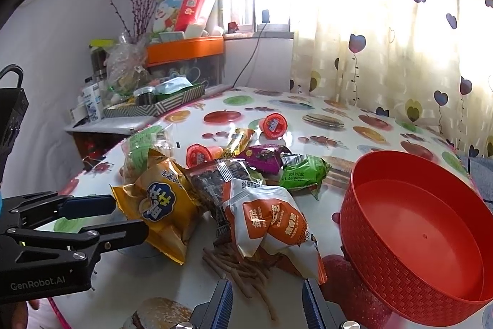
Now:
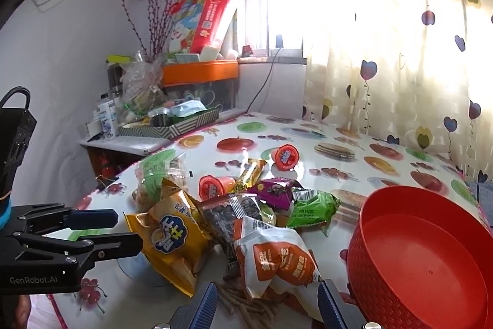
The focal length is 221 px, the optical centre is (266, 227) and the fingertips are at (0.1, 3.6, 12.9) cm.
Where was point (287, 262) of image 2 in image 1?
[278, 219]
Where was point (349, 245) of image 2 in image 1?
[341, 207]
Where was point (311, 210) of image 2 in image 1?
[300, 173]
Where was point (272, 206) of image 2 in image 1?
[261, 171]
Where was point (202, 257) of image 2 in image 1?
[191, 223]
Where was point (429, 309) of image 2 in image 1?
[426, 270]
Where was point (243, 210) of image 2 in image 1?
[232, 174]
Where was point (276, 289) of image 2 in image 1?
[268, 249]
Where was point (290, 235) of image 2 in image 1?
[281, 193]
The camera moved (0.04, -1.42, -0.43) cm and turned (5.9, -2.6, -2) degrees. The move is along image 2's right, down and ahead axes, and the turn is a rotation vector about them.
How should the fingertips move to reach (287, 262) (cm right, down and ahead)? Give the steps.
Same point in image 1: (278, 219)
Lens distortion: small
Without the rotation = (278, 219) rotated by (-5.9, 2.6, 2) degrees = (288, 242)
Shift in y = 242 - 262 = -20 px
Pixels from centre = 242 - 227 = 15 px
Depth = (focal length * move down - pixels from centre * move ahead) / shift = (221 * (-1.42) - 15 * (-0.43)) / (-20) = (-313.82 - (-6.45)) / (-20) = -307.37 / (-20) = 15.4 cm
Right of the camera = (x - centre x) * depth / focal length = (287 - 266) * 15.4 / 221 = 1.5 cm
Down from the camera = (y - centre y) * depth / focal length = (262 - 227) * 15.4 / 221 = 2.4 cm
From the fingertips = (right, down, depth) - fingertips = (1.5, 2.4, 15.4) - (0.1, 3.6, 12.9) = (1.4, -1.2, 2.5) cm
Between the fingers? no
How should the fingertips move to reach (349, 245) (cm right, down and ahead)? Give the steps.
Same point in image 1: (341, 207)
Lens distortion: too large to triangulate
Depth ≈ 22.6 cm
Right of the camera ≈ 9.0 cm
Down from the camera ≈ 1.9 cm
From the fingertips = (right, down, depth) - fingertips = (9.0, 1.9, 22.6) - (0.1, 3.6, 12.9) = (8.9, -1.7, 9.7) cm
Between the fingers? no
